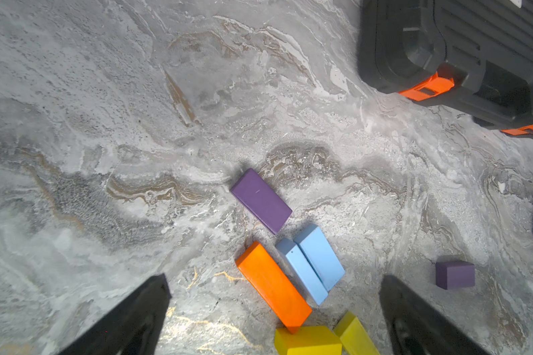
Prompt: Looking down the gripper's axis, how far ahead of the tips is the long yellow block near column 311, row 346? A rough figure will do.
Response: 5 cm along the approach axis.

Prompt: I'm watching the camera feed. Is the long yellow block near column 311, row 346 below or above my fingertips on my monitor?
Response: In the image, the long yellow block near column 311, row 346 is below the fingertips.

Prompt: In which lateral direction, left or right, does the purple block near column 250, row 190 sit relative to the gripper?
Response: For the purple block near column 250, row 190, it's left.

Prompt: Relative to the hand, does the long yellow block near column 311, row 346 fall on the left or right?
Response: Looks like right.

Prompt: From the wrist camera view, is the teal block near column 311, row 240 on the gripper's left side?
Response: No.

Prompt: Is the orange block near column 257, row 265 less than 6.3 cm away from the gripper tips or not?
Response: No.

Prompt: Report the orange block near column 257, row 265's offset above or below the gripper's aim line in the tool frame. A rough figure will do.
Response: Move the gripper 9 cm down.

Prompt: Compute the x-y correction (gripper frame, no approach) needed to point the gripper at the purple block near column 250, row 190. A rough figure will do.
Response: You'd move 2 cm left and 3 cm down.

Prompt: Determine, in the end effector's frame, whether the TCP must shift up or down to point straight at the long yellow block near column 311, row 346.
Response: You'd move down.

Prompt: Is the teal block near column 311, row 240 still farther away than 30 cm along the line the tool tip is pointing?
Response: No.

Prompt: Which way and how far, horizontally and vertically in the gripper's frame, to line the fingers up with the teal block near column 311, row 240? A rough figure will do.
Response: You'd move 4 cm right and 8 cm down.

